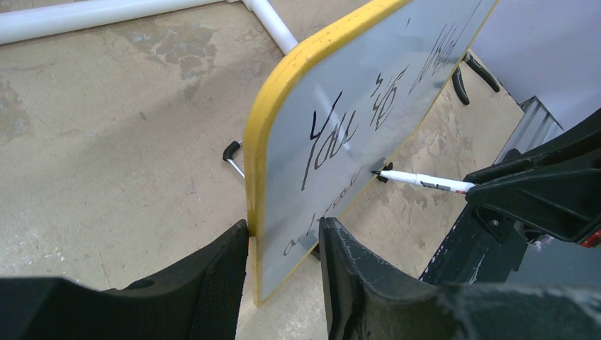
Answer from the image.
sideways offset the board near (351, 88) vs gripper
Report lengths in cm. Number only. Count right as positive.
2.7
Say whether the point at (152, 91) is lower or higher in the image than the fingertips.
higher
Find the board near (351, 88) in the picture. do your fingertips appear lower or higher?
lower
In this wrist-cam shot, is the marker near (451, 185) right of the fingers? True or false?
true
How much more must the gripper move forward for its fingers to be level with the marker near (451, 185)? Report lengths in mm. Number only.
75
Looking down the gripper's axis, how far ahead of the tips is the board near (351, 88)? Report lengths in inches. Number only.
1.1
